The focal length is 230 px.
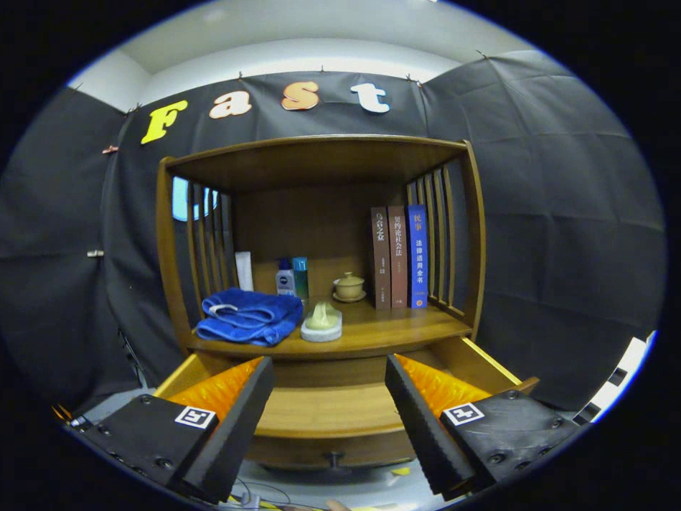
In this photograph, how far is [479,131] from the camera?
82.2cm

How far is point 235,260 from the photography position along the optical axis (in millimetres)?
611

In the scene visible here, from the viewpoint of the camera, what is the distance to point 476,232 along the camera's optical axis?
353 millimetres

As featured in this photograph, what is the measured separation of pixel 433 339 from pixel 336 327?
17.0cm

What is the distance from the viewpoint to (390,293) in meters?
0.535

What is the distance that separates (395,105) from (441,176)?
979 mm

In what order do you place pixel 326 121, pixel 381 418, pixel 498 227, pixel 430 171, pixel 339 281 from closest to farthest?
pixel 381 418 → pixel 430 171 → pixel 339 281 → pixel 498 227 → pixel 326 121

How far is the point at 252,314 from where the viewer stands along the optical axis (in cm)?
39.6

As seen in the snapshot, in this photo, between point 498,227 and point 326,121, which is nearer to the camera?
point 498,227

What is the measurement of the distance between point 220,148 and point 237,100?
44.06 inches

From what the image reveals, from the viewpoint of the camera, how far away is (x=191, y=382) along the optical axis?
0.928ft

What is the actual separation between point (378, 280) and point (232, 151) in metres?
0.423

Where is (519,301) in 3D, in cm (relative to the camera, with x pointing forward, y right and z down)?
(73.9, 74.1, 20.1)

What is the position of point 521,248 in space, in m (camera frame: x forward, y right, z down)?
(0.734, 0.725, -0.042)

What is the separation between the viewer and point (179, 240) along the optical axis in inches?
34.82

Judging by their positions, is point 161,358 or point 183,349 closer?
point 183,349

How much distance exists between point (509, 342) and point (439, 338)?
753mm

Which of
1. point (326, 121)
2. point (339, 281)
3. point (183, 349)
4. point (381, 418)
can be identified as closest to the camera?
point (381, 418)

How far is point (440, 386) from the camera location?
0.293 feet

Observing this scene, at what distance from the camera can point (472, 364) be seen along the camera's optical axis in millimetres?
316

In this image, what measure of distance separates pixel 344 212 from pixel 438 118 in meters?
0.976

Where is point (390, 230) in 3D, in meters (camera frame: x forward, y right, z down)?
(0.523, 0.112, -0.065)

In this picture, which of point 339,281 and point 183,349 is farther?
point 339,281
